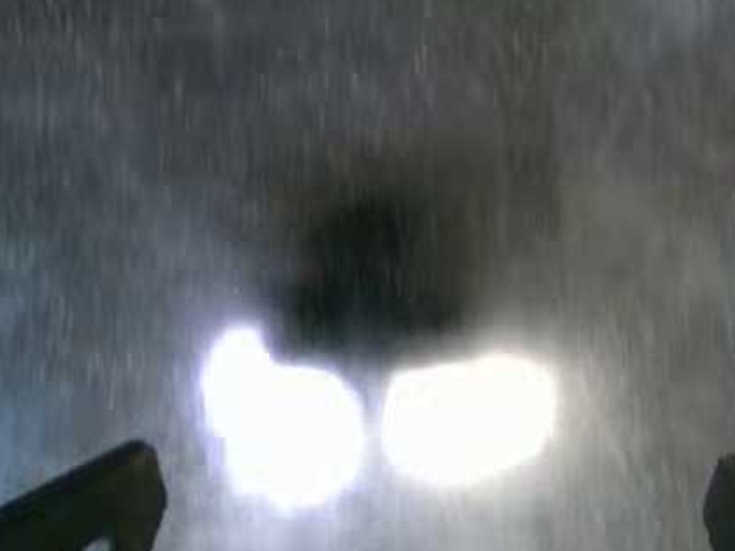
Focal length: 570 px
As far as I can tell, the spot at (188, 408) is 19.9 cm from the camera.
The scene depth at the spot at (28, 191) is 19.4 cm.
Looking through the camera, the spot at (571, 329) is about 19.7 cm away.
The distance from the spot at (188, 408) to the spot at (622, 109) is 18.1 cm.
The photo places the spot at (156, 263) at a depth of 19.6 cm.
The spot at (156, 263) and the spot at (123, 210) are 2.0 cm apart.
